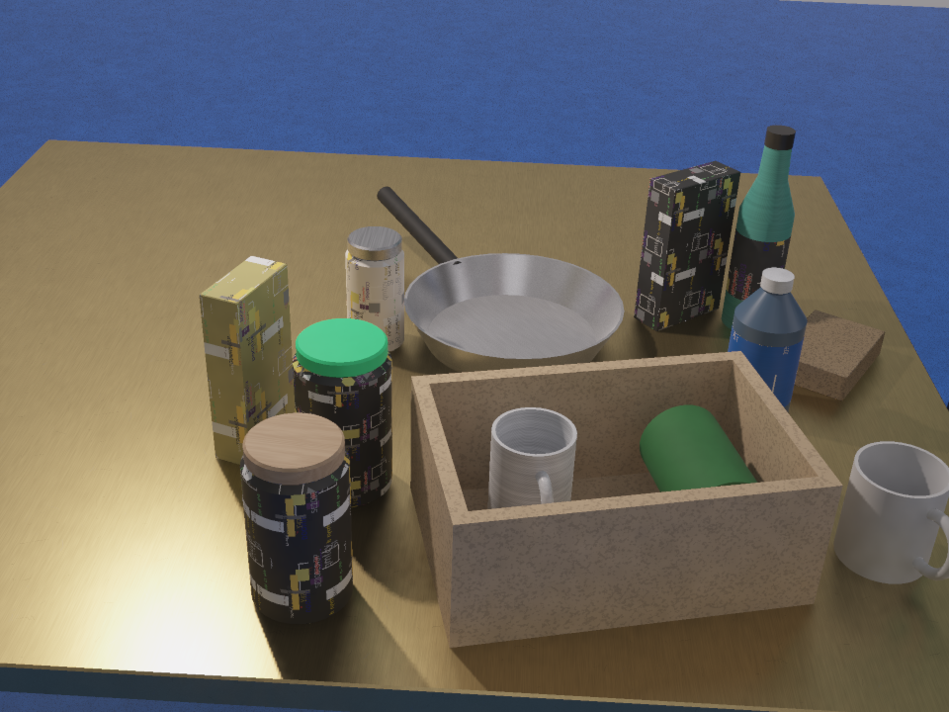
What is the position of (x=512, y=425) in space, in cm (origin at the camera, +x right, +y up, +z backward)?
(3.2, -5.9, -98.8)

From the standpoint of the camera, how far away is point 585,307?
133.3cm

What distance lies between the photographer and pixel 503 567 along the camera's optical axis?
858 millimetres

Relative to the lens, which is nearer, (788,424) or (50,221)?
(788,424)

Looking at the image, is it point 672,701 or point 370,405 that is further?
point 370,405

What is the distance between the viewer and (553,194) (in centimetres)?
164.4

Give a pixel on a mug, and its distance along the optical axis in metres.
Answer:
(892, 520), 0.937 metres

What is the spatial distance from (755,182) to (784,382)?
0.786 feet

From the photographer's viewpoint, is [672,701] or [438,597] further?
[438,597]

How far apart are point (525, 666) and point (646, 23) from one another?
4282 millimetres

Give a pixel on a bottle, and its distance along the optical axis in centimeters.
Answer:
(771, 332), 111.3 centimeters

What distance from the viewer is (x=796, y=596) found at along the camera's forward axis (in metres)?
0.936

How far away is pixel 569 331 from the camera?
1.303 metres

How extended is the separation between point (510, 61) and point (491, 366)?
3.278m

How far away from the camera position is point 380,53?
14.136ft

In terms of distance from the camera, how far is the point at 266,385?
1.067 meters

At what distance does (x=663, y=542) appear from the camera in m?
0.876

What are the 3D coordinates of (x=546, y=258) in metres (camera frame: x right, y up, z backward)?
(0.084, 0.114, -1.367)

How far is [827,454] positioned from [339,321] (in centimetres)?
48.8
